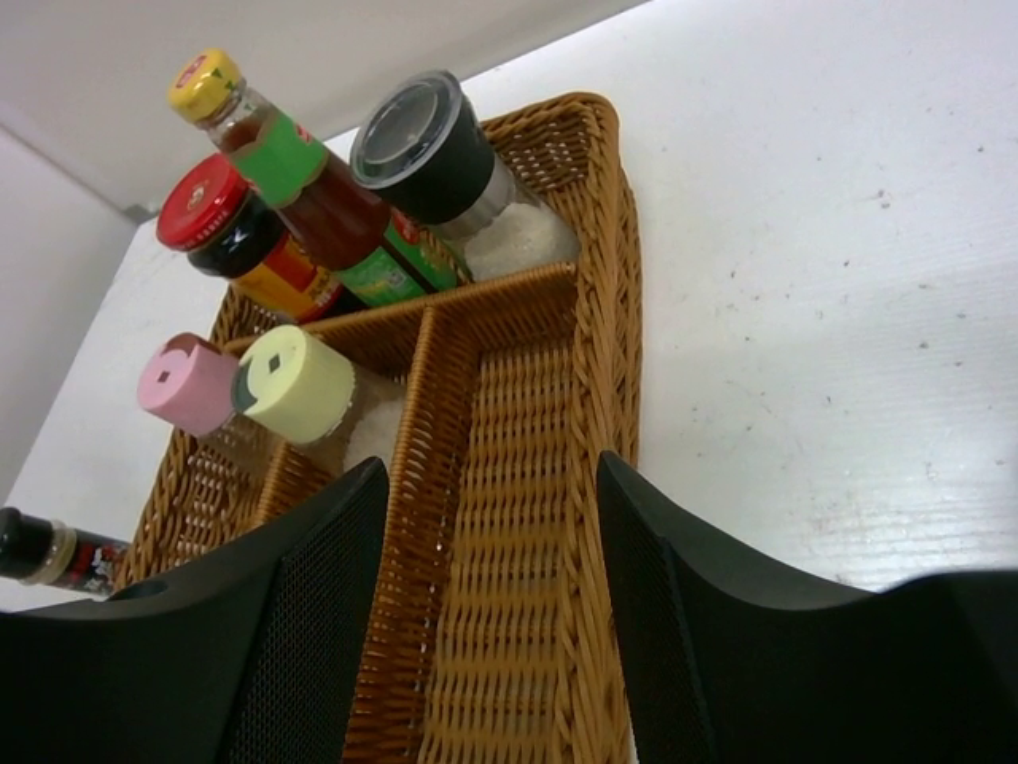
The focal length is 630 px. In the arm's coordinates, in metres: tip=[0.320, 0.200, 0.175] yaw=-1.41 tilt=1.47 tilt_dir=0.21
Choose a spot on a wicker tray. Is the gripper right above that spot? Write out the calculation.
Wicker tray: pixel (489, 664)
Where the gripper would land: (680, 607)
Error right in the picture ≈ -0.091 m
Error up in the picture ≈ -0.015 m
Picture right, in the arm's axes = (cos(yaw), sin(yaw)) = (cos(-1.41), sin(-1.41)) = (0.160, -0.987)
Picture up, in the arm's axes = (-sin(yaw), cos(yaw)) = (0.987, 0.160)
Move = error right × picture right + error up × picture up = -0.091 × (0.160, -0.987) + (-0.015) × (0.987, 0.160) = (-0.029, 0.087) m
Goal = tip + move = (0.320, 0.200) + (-0.029, 0.087) = (0.291, 0.287) m
Distance to move = √((-0.029)² + 0.087²) = 0.092 m
Lined up (within 0.02 m)? 0.092 ≥ 0.02, so no
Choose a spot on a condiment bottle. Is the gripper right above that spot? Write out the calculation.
Condiment bottle: pixel (344, 226)
Where the gripper would land: (680, 607)
Error right in the picture ≈ -0.110 m
Error up in the picture ≈ 0.178 m
Picture right, in the arm's axes = (cos(yaw), sin(yaw)) = (cos(-1.41), sin(-1.41)) = (0.160, -0.987)
Picture up, in the arm's axes = (-sin(yaw), cos(yaw)) = (0.987, 0.160)
Move = error right × picture right + error up × picture up = -0.110 × (0.160, -0.987) + 0.178 × (0.987, 0.160) = (0.158, 0.137) m
Goal = tip + move = (0.320, 0.200) + (0.158, 0.137) = (0.478, 0.337) m
Distance to move = √(0.158² + 0.137²) = 0.209 m
Lined up (within 0.02 m)? 0.209 ≥ 0.02, so no
